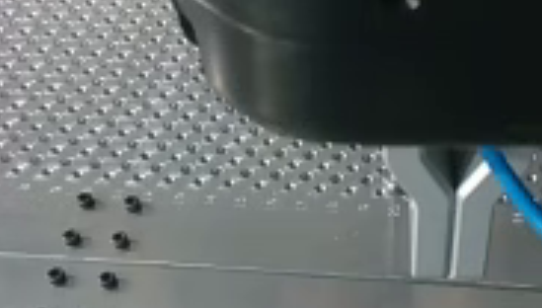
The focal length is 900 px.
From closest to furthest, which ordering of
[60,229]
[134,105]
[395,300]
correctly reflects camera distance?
1. [395,300]
2. [60,229]
3. [134,105]

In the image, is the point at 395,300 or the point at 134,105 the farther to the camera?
the point at 134,105

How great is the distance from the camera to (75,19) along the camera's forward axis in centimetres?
72.9

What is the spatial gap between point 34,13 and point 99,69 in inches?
3.56

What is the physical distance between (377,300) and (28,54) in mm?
339

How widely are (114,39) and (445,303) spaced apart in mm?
338

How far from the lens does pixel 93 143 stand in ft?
2.077

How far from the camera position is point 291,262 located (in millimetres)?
550

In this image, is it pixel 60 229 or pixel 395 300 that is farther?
pixel 60 229

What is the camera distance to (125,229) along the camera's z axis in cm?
57.7

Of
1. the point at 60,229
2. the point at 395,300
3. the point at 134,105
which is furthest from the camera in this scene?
the point at 134,105

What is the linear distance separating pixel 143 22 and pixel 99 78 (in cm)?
6.9

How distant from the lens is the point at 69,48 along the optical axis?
0.704 meters

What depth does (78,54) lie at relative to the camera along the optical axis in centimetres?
70.0

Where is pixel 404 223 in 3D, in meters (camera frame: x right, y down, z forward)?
(0.084, 0.044, 0.564)

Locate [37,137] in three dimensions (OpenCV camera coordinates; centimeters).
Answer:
(-15.8, -1.0, 64.0)

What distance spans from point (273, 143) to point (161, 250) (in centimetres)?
11.2

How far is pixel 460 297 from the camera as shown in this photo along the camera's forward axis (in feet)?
1.708

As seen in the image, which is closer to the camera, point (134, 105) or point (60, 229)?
point (60, 229)

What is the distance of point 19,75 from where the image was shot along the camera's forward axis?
0.688 meters

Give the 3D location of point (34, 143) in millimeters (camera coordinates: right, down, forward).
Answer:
(-159, -6, 637)

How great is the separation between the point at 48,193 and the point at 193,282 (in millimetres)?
124

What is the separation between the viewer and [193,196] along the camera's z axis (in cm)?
59.2
